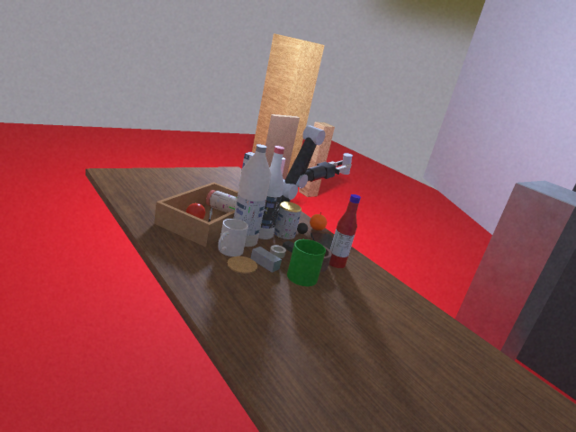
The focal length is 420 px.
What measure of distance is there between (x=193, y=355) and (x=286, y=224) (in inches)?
42.66

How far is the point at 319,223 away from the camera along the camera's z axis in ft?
4.923

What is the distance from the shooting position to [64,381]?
1.806 meters

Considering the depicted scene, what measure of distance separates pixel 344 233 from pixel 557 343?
6.418ft

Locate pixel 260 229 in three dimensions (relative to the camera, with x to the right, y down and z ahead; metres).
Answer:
(-0.089, 0.045, 1.367)

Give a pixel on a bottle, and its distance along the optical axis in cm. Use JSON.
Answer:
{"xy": [253, 193], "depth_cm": 123.8}

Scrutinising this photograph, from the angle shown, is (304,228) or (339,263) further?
(304,228)

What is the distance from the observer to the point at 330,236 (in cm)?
149.3

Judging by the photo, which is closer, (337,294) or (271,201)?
(337,294)

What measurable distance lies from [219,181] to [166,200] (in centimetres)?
48.7

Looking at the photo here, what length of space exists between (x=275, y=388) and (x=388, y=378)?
10.07 inches

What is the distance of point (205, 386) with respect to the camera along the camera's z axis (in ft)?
6.359

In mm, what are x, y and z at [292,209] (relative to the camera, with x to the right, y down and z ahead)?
(16, -22, 1375)

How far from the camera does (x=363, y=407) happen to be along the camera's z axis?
0.817 meters

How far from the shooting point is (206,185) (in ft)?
4.919

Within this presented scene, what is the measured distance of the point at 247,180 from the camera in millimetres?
1226

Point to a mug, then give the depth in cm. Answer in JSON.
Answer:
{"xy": [306, 263], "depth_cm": 114.1}

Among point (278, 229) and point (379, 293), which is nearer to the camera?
point (379, 293)

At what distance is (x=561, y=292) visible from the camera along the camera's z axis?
2.412 m
